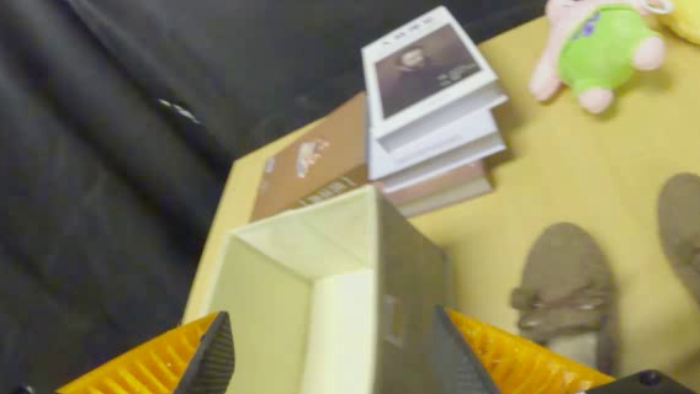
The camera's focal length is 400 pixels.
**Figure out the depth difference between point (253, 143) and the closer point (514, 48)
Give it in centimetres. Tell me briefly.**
From the viewpoint, point (253, 143) is farther than point (514, 48) by approximately 43.8 centimeters.

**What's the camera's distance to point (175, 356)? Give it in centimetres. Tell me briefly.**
The z-distance from the camera to point (175, 356) is 10.6 centimeters.

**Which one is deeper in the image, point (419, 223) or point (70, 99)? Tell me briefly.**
Measured from the camera, the farther of point (70, 99) and point (419, 223) is point (70, 99).

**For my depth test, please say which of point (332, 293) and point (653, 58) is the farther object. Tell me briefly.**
Ranking point (332, 293) and point (653, 58) by depth, the farther comes out as point (332, 293).

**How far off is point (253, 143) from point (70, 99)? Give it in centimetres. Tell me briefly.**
The distance from point (70, 99) to point (253, 143) is 50.9 centimeters.

